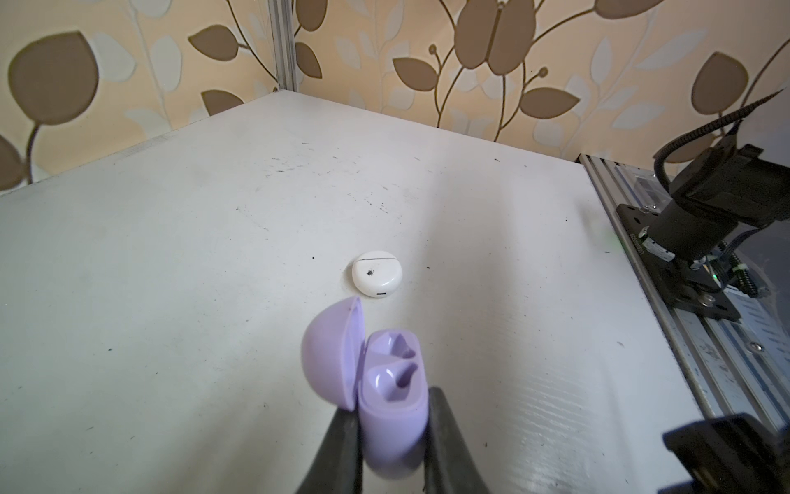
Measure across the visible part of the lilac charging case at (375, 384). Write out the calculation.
Real size ≈ 2.7 cm
Endpoints: (343, 408), (420, 353)
Size in the image = √((420 - 343)² + (408 - 353)²) = 95 px
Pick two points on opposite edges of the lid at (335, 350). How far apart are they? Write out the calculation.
Real size ≈ 1.9 cm
Endpoints: (301, 346), (360, 354)
Size in the image = √((360 - 301)² + (354 - 346)²) = 60 px
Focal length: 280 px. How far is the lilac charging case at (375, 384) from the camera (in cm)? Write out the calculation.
Depth = focal length × real size / size in the image = 280 × 2.7 / 95 = 8.0 cm
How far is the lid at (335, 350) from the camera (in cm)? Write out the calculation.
Depth = focal length × real size / size in the image = 280 × 1.9 / 60 = 8.9 cm
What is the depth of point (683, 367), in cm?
25.3
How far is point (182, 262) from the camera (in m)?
0.266
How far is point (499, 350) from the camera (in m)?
0.239
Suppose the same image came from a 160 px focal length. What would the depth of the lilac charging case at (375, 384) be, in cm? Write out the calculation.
Depth = focal length × real size / size in the image = 160 × 2.7 / 95 = 4.5 cm
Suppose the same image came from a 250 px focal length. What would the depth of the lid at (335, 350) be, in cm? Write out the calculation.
Depth = focal length × real size / size in the image = 250 × 1.9 / 60 = 7.9 cm
